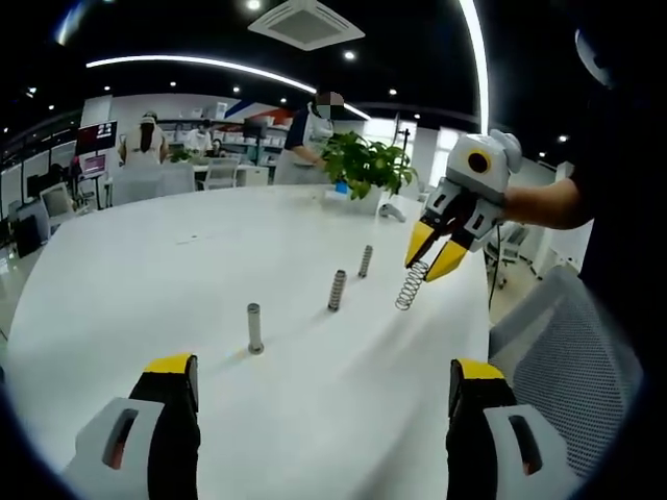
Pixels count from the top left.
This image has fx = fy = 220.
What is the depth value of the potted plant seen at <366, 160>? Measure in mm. 774 millimeters.
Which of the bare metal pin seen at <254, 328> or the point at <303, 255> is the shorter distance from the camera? The bare metal pin seen at <254, 328>.
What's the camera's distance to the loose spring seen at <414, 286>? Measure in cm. 19.0 centimeters.
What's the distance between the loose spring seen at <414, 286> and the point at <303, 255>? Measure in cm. 27.6 centimeters.
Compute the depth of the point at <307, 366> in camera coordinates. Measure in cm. 20.0 centimeters.
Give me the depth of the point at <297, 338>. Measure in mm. 233 millimeters.
